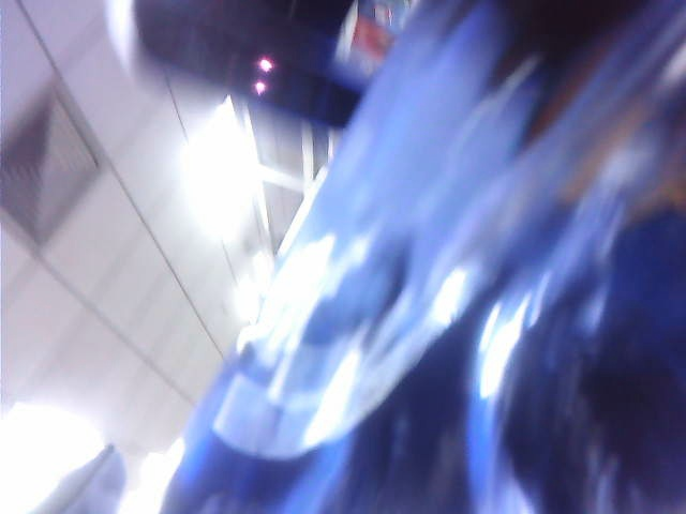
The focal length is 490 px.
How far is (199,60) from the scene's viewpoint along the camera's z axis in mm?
132

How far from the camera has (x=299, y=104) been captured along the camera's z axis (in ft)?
0.472

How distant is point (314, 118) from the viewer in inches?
5.75

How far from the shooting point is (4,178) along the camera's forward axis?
4.539 ft

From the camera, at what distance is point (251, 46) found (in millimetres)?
133
